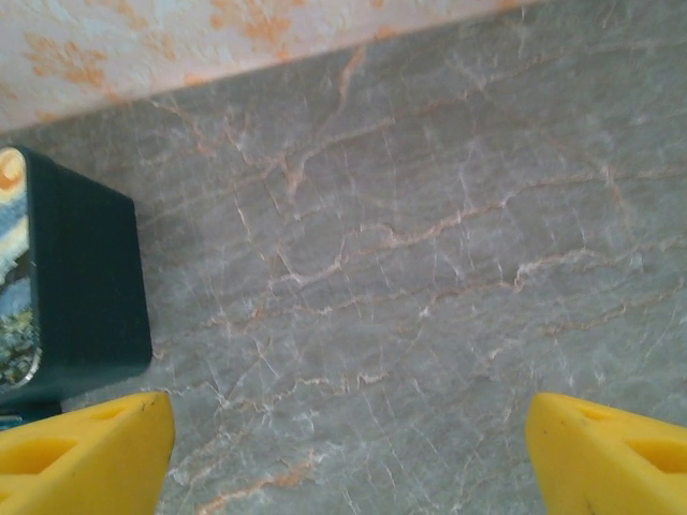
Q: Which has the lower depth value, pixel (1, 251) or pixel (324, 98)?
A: pixel (1, 251)
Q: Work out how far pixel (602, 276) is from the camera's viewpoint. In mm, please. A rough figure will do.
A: about 195 millimetres
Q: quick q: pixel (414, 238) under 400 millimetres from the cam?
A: yes
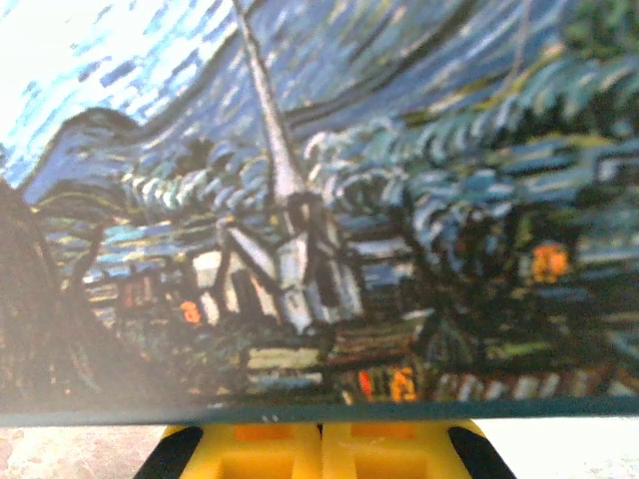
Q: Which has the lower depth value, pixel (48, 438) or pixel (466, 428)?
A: pixel (466, 428)
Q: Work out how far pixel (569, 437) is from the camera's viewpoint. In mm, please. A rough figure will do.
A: about 105 millimetres
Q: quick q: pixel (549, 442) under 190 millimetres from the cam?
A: yes
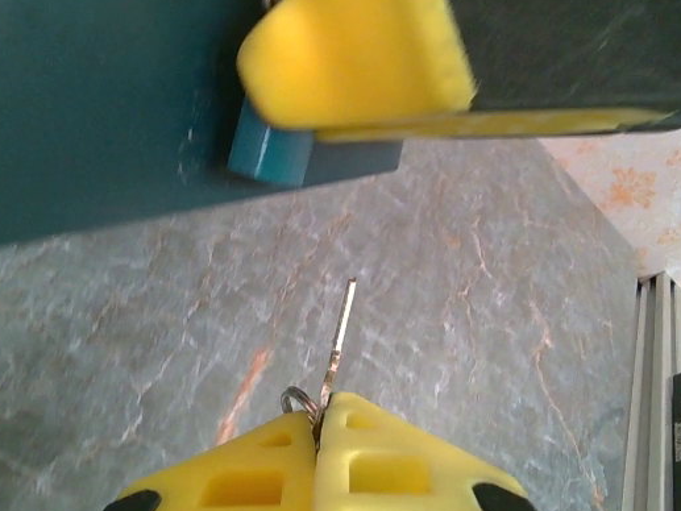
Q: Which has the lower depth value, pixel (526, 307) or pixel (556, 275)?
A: pixel (526, 307)
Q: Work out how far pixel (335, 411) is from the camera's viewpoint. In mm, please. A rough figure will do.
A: about 84 millimetres
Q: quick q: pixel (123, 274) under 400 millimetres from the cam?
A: yes
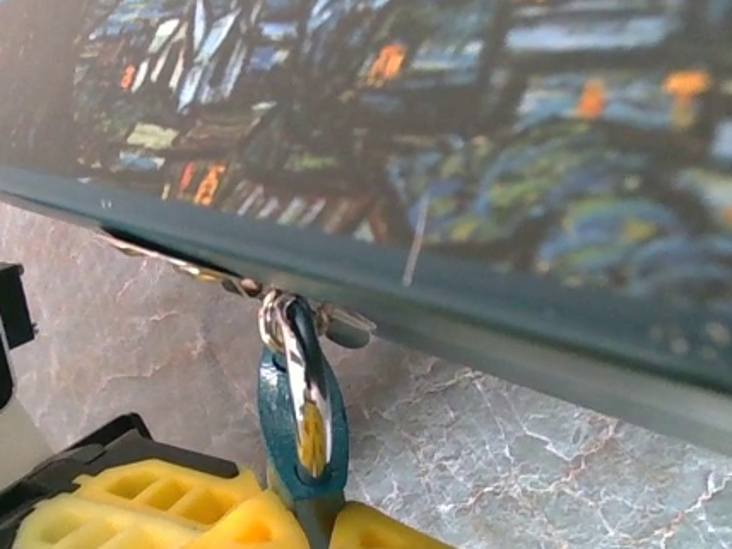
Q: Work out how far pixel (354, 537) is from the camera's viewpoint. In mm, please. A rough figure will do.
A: about 79 millimetres
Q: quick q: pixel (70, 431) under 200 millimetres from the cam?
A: no
